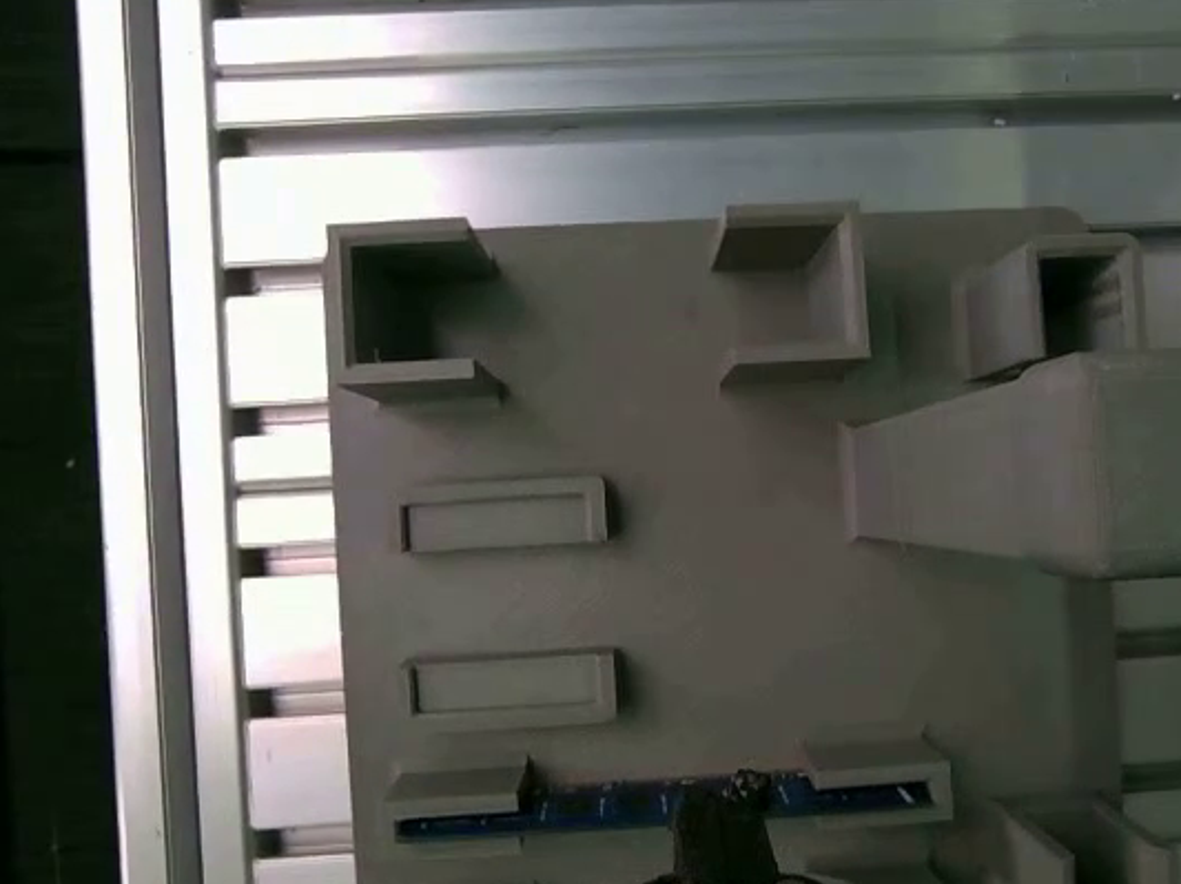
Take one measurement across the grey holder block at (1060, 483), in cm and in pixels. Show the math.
Real size ~ 2.8 cm
Edge pixels: (1056, 359), (1063, 573)
Apparent size = sqrt((1063 - 1056)**2 + (573 - 359)**2) = 214 px
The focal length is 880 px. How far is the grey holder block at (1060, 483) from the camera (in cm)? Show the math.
Depth = focal length * real size / apparent size = 880 * 2.8 / 214 = 11.5 cm
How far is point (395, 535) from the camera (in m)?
0.229
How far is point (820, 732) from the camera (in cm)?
24.5
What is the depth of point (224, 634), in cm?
24.5
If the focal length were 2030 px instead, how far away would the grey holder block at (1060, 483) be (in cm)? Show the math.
Depth = focal length * real size / apparent size = 2030 * 2.8 / 214 = 26.6 cm
